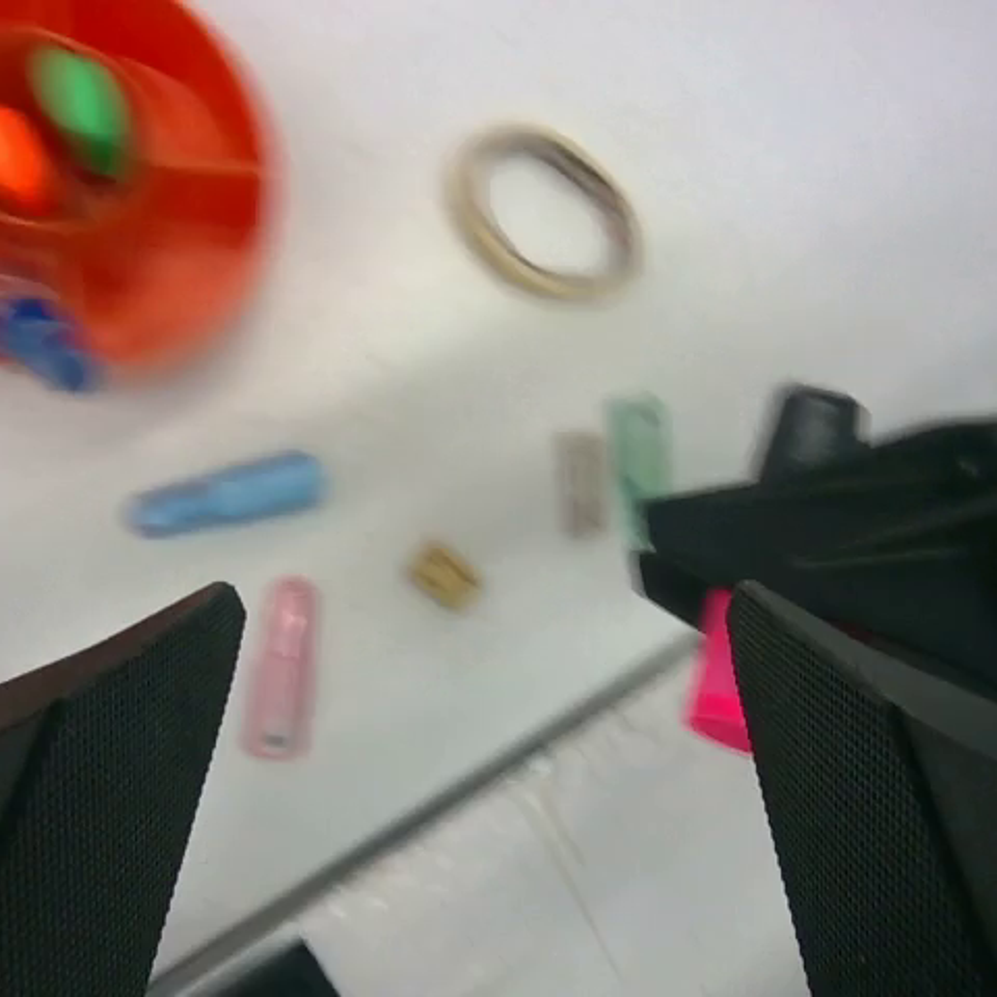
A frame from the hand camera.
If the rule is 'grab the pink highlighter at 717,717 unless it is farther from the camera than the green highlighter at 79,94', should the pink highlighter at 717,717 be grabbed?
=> Yes
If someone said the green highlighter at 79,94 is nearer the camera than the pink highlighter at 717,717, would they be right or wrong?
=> Wrong
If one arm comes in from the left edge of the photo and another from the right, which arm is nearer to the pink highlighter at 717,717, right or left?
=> Right
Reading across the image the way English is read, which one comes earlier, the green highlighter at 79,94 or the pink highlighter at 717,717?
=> The green highlighter
